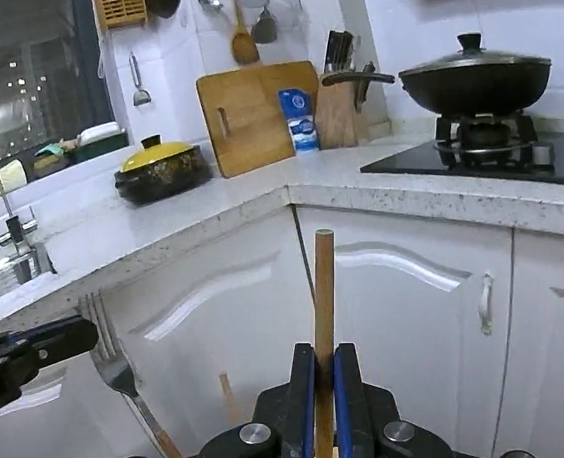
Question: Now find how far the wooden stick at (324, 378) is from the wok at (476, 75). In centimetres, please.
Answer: approximately 64.2 centimetres

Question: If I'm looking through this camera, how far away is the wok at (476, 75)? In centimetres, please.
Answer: approximately 57.3 centimetres

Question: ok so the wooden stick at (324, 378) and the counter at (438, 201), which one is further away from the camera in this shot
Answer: the counter

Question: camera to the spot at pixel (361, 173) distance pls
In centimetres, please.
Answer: approximately 70.6 centimetres

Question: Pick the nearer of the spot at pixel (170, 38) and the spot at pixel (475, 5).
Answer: the spot at pixel (475, 5)

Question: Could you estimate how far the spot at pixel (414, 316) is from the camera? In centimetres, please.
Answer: approximately 65.7 centimetres

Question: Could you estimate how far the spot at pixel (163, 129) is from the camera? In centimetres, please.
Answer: approximately 116.9 centimetres

